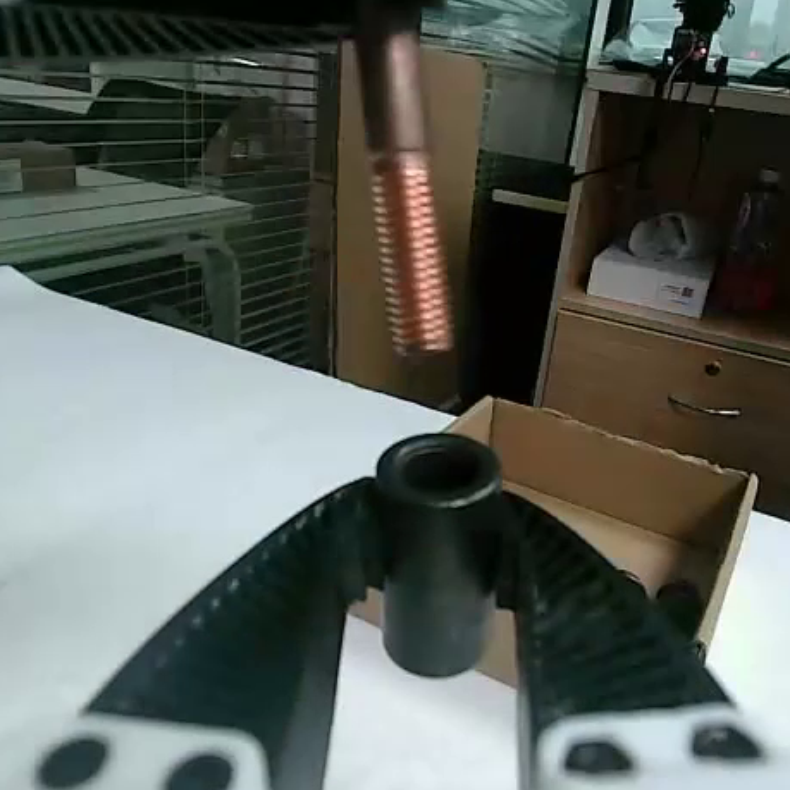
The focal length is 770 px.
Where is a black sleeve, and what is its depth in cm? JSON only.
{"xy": [438, 573], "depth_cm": 12.6}
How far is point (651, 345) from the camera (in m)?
1.20
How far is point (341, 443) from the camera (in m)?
0.49
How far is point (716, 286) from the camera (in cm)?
126.9
